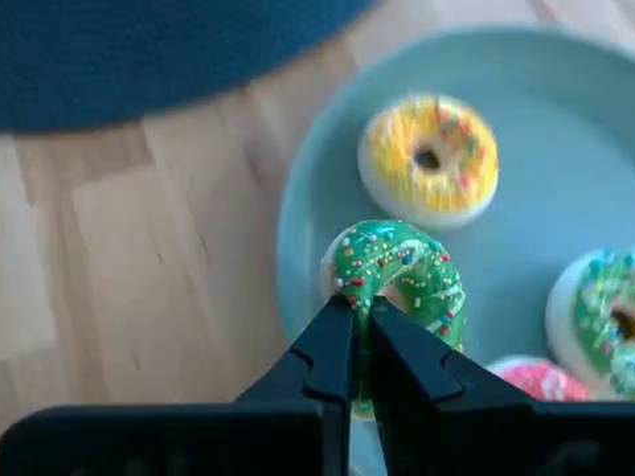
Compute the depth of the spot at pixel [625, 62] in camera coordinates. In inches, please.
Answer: About 6.9 in
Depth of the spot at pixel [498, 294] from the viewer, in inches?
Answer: About 6.0 in
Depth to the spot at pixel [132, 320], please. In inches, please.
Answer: About 5.6 in
